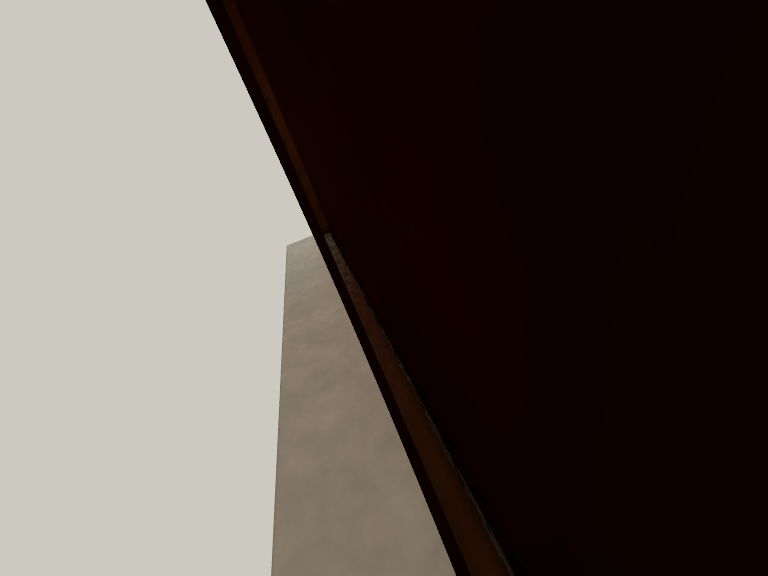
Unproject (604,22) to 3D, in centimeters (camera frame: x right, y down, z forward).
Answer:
(6.4, -7.8, 8.1)

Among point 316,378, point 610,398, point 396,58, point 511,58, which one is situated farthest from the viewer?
point 316,378

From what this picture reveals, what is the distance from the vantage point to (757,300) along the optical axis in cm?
7.5

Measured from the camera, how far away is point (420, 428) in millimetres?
987

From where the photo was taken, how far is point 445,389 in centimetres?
55.3

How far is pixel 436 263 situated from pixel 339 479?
3.056 ft

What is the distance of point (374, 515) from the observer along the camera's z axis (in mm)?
806

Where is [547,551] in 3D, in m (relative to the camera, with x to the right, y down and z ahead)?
(0.206, 0.333, 0.350)

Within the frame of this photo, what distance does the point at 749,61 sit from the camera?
0.060 metres

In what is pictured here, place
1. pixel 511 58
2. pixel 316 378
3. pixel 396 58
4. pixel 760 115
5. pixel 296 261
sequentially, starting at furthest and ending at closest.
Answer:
pixel 296 261
pixel 316 378
pixel 396 58
pixel 511 58
pixel 760 115

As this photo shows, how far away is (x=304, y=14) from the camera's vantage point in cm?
39.6

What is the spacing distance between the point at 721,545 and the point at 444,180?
0.757 feet

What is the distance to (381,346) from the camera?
1418 millimetres

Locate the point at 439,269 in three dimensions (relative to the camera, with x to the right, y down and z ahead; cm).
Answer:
(6.0, -2.0, 30.0)

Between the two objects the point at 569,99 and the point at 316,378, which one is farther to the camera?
the point at 316,378

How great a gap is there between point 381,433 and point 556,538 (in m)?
0.787

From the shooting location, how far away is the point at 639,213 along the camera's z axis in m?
0.093

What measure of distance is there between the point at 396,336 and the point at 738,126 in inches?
39.99

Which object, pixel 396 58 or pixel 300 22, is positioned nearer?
pixel 396 58

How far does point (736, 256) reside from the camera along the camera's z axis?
0.075 m

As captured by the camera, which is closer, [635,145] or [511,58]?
[635,145]

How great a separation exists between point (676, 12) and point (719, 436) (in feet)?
0.434

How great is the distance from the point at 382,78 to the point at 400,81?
0.128 ft
